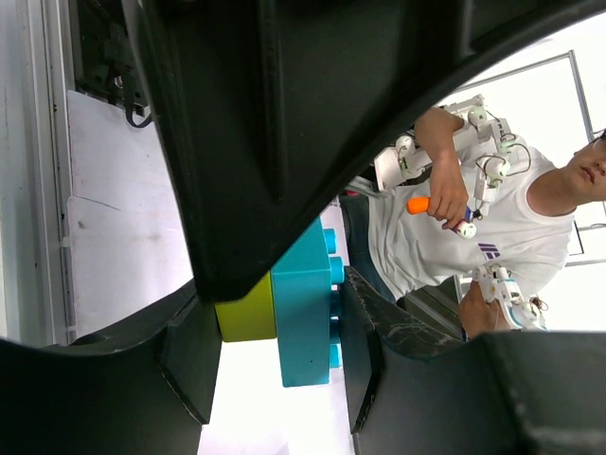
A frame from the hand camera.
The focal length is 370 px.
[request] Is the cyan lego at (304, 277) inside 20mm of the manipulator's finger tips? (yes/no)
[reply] No
